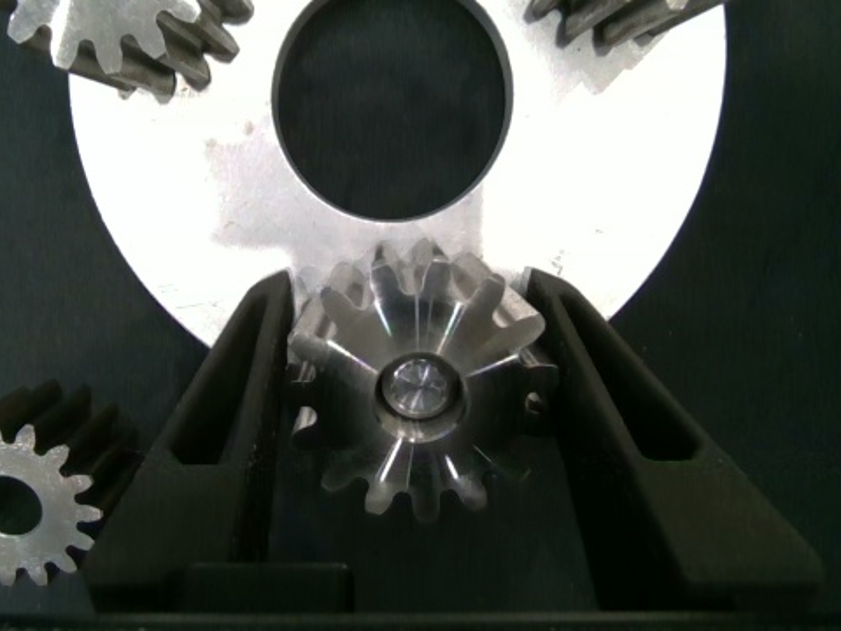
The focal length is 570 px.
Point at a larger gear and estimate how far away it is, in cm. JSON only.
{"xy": [423, 375], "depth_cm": 9.9}
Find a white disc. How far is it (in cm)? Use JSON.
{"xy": [575, 207], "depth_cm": 11.9}
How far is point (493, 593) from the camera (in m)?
0.157
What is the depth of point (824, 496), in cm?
14.7
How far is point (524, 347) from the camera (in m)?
0.101
